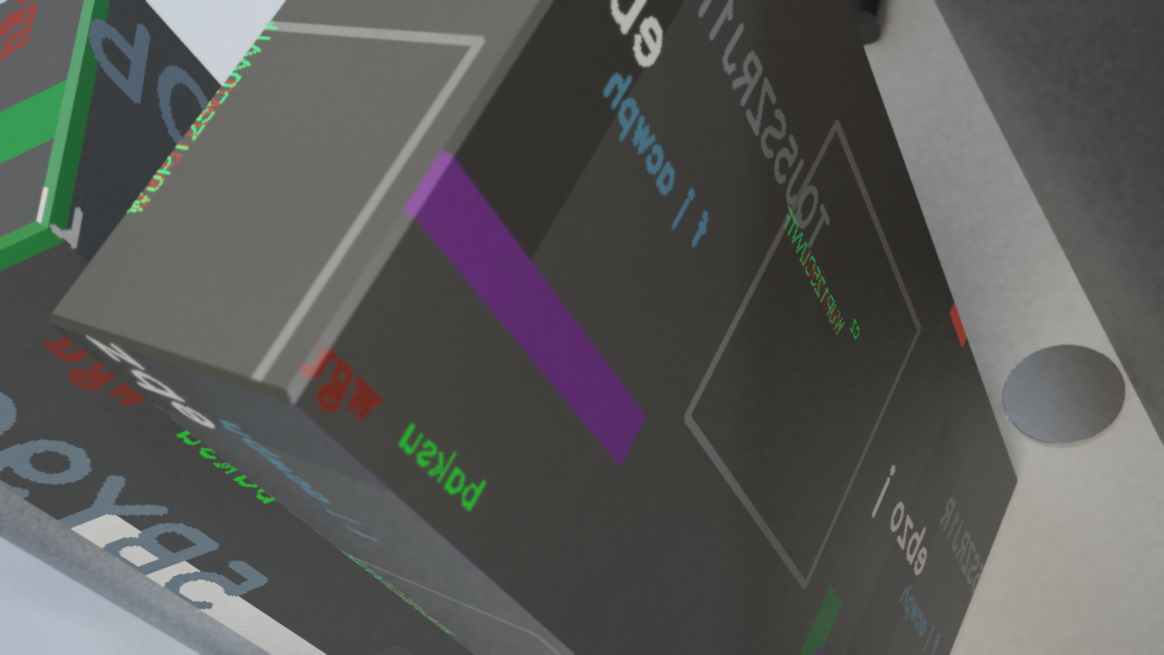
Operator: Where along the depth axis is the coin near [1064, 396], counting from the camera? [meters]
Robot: 0.269 meters
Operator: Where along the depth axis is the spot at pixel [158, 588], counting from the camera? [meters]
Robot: 0.274 meters
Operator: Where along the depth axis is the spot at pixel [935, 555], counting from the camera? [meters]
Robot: 0.233 meters
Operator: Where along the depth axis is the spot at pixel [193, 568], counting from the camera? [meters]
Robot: 0.179 meters
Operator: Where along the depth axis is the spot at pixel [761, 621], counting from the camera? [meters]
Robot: 0.181 meters
